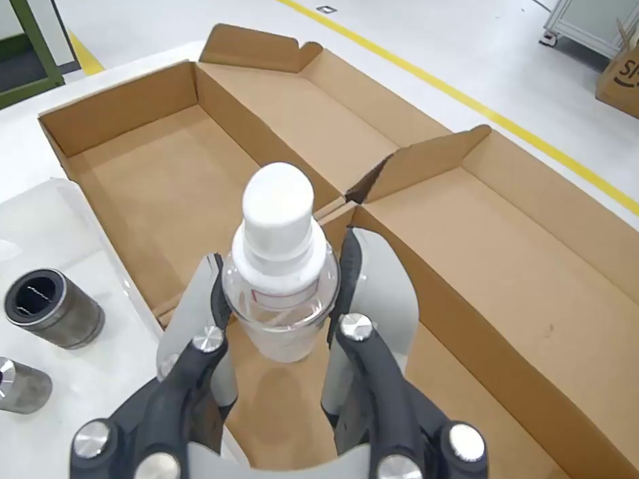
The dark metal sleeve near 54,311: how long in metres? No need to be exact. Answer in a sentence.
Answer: I'd say 0.08 metres.
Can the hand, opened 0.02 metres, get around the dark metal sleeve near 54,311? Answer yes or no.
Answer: no
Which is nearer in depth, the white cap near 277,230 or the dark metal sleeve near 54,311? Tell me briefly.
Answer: The white cap.
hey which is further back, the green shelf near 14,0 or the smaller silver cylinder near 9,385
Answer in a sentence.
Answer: It would be the green shelf.
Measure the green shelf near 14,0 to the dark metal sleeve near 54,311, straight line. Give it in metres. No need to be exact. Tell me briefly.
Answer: Best guess: 0.79 metres.
